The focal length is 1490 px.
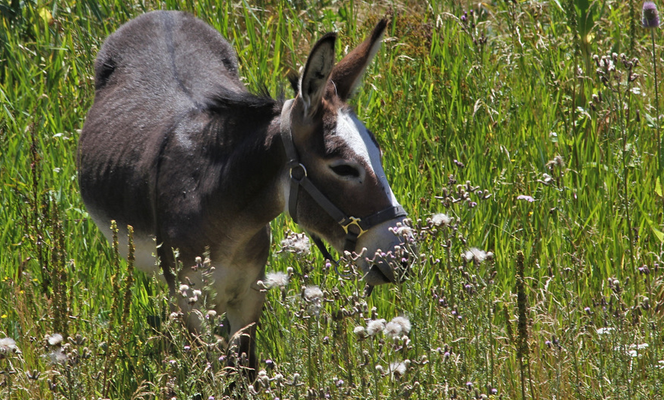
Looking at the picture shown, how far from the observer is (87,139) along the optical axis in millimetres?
8335

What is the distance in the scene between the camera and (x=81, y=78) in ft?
37.7

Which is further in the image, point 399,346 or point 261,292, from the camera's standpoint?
point 261,292

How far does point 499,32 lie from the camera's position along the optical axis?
12.4 metres

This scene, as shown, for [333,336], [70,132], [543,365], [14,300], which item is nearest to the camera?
[333,336]

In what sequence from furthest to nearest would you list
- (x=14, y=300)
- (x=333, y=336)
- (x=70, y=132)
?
(x=70, y=132) > (x=14, y=300) > (x=333, y=336)

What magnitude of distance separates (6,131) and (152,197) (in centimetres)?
418

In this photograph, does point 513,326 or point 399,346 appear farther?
point 513,326

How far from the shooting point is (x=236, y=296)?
7.09 metres

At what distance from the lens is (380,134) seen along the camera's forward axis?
9702 millimetres

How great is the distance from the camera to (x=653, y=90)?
1019cm

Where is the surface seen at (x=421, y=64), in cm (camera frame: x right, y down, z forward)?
(63, -95, 1047)

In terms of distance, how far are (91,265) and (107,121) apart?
2.74 ft

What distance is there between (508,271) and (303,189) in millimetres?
2029

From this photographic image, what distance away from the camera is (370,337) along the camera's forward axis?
473 cm

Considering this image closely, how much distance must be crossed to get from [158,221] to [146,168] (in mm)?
402

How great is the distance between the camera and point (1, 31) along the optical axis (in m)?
12.4

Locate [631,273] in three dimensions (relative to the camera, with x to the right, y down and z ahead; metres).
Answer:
(1.51, 0.37, 7.50)

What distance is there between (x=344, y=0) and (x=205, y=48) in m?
4.26

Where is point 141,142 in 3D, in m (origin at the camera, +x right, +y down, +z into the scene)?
(-0.96, -0.29, 7.52)

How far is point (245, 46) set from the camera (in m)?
12.1

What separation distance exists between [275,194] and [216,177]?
356 mm

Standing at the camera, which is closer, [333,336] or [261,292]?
[333,336]
